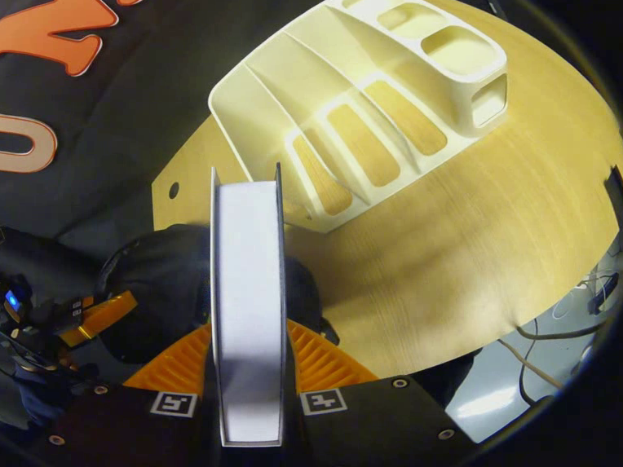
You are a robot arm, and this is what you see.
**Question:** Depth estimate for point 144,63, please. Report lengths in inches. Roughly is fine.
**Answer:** 14 in

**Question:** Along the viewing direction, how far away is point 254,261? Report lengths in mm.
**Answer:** 121 mm

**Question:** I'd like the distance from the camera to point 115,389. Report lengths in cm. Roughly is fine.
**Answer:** 5 cm

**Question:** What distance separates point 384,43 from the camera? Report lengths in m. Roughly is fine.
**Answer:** 0.23 m

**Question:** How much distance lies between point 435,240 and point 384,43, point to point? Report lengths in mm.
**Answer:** 282 mm

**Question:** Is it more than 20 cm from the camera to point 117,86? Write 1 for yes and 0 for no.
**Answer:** 1

